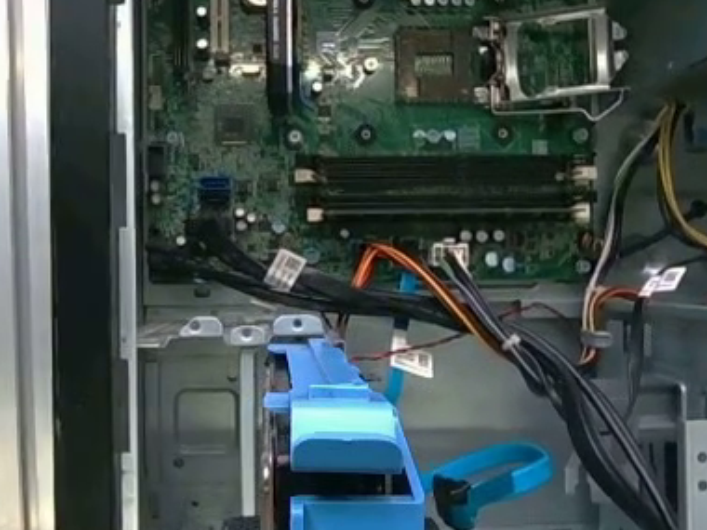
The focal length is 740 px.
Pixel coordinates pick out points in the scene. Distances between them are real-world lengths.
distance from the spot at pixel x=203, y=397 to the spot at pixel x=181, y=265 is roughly 92 millimetres
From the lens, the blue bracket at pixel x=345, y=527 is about 109 millimetres away.
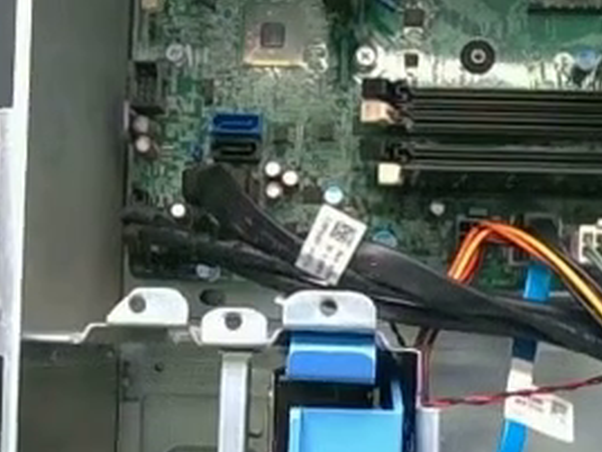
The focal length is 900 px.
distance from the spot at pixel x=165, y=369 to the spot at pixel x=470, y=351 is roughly 110 millimetres
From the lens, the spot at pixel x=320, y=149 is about 312 millimetres away.
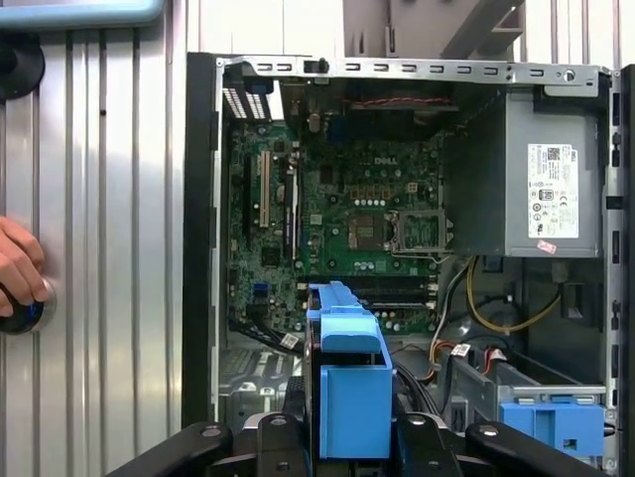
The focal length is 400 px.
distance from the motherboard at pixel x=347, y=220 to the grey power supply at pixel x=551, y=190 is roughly 209 millimetres
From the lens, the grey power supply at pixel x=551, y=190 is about 323 millimetres away.
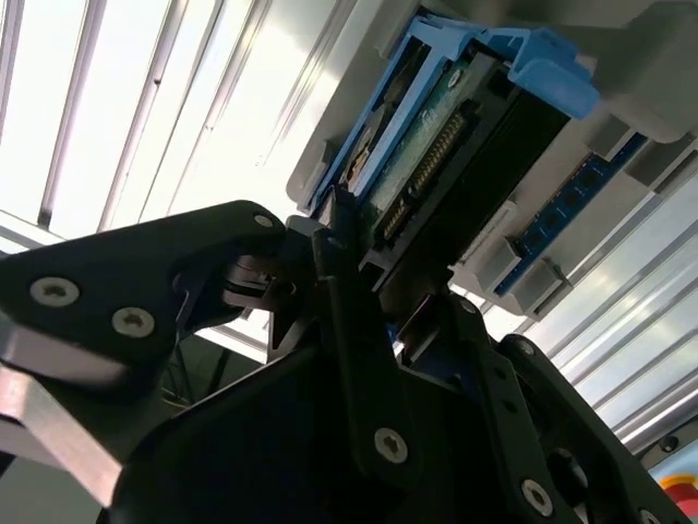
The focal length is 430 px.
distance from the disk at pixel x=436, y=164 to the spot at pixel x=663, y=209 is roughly 267 millimetres
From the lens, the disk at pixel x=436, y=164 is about 111 millimetres away.
